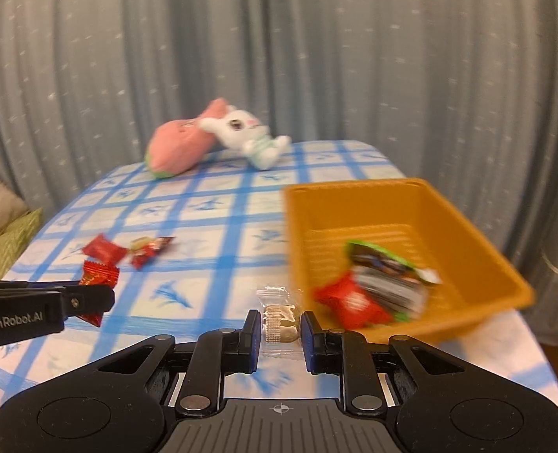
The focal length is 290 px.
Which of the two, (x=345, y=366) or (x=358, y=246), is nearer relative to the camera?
(x=345, y=366)

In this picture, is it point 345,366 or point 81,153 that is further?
point 81,153

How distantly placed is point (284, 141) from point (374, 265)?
417mm

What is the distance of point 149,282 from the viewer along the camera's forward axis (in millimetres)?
342

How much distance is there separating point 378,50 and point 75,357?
0.96 m

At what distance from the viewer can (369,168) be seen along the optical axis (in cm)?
60.3

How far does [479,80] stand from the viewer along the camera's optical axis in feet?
2.42

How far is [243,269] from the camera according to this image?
35.3cm

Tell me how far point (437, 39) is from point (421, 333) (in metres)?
0.94

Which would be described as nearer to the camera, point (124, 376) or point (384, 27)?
point (124, 376)

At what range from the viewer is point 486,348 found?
0.21 meters

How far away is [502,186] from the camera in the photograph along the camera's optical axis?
0.86 m

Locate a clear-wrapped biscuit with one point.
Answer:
[280, 319]

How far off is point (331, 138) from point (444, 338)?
75.0 cm

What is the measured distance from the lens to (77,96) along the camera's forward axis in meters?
0.75

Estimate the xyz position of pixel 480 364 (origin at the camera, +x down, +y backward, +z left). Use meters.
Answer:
(0.119, -0.196, -0.181)

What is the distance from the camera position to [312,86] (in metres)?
0.75

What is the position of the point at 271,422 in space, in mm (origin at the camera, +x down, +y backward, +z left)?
(38, -49, 1)
